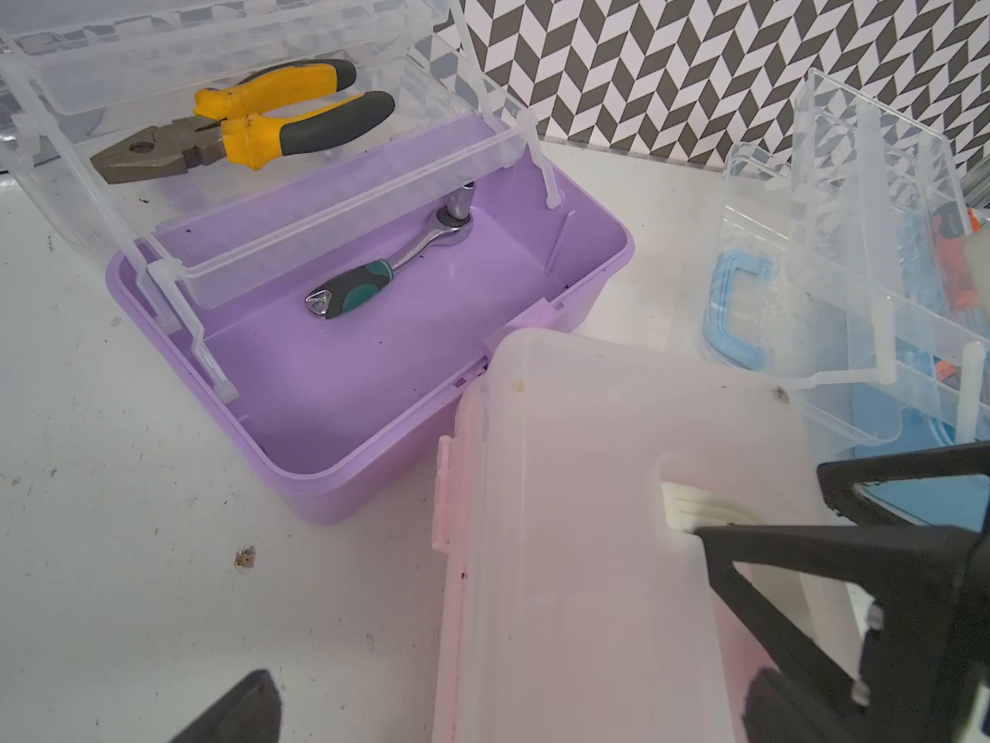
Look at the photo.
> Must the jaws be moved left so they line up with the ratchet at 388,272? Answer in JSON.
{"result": true}
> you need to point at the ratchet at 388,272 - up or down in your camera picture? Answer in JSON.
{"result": "up"}
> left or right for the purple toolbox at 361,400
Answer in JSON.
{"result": "left"}
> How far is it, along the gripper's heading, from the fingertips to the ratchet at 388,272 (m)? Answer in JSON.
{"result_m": 0.290}
